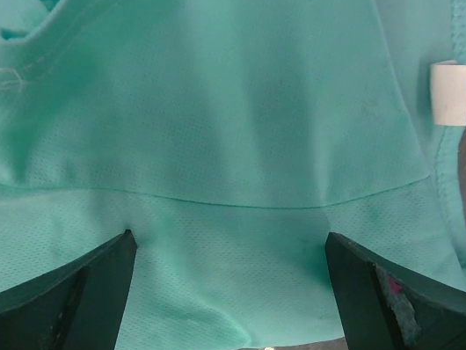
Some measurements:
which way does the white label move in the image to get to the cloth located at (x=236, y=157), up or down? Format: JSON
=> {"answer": "down"}
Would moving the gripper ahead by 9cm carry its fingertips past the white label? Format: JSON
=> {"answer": true}
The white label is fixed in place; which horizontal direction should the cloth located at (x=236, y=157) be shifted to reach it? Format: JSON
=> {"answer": "right"}
